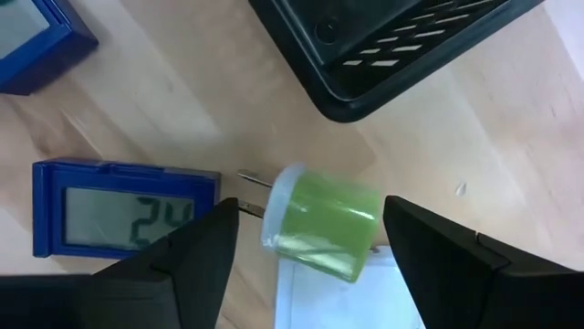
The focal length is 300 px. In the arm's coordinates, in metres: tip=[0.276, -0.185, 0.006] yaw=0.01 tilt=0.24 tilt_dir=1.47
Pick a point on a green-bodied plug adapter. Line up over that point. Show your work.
Green-bodied plug adapter: at (321, 222)
Going straight down, the gripper lands at: (319, 214)
Offset right in the picture ≈ -0.001 m
Offset up in the picture ≈ 0.002 m
Picture right, in the arm's axes = (cos(yaw), sin(yaw)) = (cos(0.01), sin(0.01)) = (1.000, 0.010)
Picture up, in the arm's axes = (-sin(yaw), cos(yaw)) = (-0.010, 1.000)
Move = offset right × picture right + offset up × picture up = -0.001 × (1.000, 0.010) + 0.002 × (-0.010, 1.000) = (-0.001, 0.002) m
Goal = tip + move = (0.276, -0.185) + (-0.001, 0.002) = (0.275, -0.183) m
Distance to move = √((-0.001)² + 0.002²) = 0.002 m
Lined up before the move (within 0.02 m)? 0.002 < 0.02, so yes
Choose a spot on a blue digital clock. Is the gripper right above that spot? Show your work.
Blue digital clock: at (119, 207)
Going straight down, the gripper lands at: (319, 214)
Offset right in the picture ≈ -0.076 m
Offset up in the picture ≈ 0.002 m
Picture right, in the arm's axes = (cos(yaw), sin(yaw)) = (cos(0.01), sin(0.01)) = (1.000, 0.010)
Picture up, in the arm's axes = (-sin(yaw), cos(yaw)) = (-0.010, 1.000)
Move = offset right × picture right + offset up × picture up = -0.076 × (1.000, 0.010) + 0.002 × (-0.010, 1.000) = (-0.076, 0.001) m
Goal = tip + move = (0.276, -0.185) + (-0.076, 0.001) = (0.200, -0.184) m
Distance to move = √((-0.076)² + 0.001²) = 0.076 m
Lined up (within 0.02 m)? 0.076 ≥ 0.02, so no
